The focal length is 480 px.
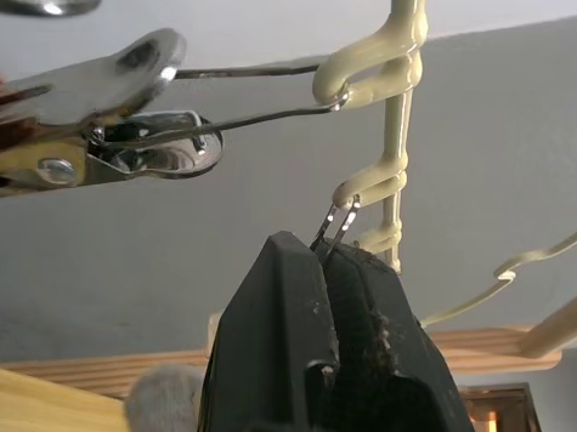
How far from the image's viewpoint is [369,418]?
0.063 meters

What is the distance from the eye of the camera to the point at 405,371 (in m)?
0.062

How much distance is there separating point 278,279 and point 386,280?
1.8 cm

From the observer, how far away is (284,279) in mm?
72

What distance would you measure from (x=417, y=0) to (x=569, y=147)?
30.09 inches

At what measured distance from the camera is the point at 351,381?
0.065 metres

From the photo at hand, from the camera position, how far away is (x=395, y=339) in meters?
0.066

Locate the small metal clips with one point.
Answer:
(334, 225)

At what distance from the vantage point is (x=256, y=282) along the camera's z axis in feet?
0.259

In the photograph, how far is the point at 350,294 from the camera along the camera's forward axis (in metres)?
0.075

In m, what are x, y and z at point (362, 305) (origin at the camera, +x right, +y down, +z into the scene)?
(0.011, 0.013, 0.071)

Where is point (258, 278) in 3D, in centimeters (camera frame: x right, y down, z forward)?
(-0.5, 1.0, 7.9)

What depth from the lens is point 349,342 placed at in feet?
0.226
